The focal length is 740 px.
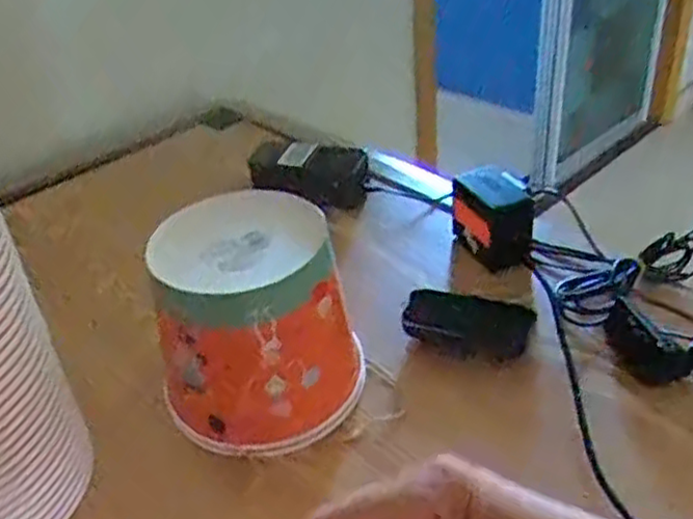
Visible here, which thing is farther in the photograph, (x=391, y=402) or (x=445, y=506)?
(x=391, y=402)

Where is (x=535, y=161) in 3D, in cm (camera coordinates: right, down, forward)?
(58.0, -30.1, 225.6)

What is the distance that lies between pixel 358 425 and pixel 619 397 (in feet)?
0.66

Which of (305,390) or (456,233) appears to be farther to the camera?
(456,233)

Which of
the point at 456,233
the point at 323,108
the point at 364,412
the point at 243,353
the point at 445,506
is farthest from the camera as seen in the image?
the point at 323,108

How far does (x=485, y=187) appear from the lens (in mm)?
749

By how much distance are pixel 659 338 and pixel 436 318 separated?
0.18 metres

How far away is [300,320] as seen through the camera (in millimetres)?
512

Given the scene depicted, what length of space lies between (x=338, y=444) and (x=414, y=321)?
130mm

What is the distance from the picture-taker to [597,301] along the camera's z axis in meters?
0.65

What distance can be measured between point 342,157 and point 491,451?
37.7 cm

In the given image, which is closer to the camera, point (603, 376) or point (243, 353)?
point (243, 353)

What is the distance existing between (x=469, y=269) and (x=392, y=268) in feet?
0.26

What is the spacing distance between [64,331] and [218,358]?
1.955 feet

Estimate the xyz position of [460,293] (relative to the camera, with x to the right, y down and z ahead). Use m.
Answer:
(0.103, 0.031, 0.666)

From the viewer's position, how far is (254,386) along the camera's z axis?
51.5cm

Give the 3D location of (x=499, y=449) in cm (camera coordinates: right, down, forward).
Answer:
(11.6, 14.5, 55.9)

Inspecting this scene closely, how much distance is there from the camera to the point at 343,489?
532 millimetres

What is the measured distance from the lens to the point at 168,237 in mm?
522

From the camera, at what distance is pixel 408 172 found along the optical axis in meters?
0.94

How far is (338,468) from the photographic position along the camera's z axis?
0.54 meters

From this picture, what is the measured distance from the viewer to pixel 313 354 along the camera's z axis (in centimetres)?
52.3

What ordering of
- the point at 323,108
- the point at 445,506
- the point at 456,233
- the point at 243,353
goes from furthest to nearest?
the point at 323,108 → the point at 456,233 → the point at 243,353 → the point at 445,506
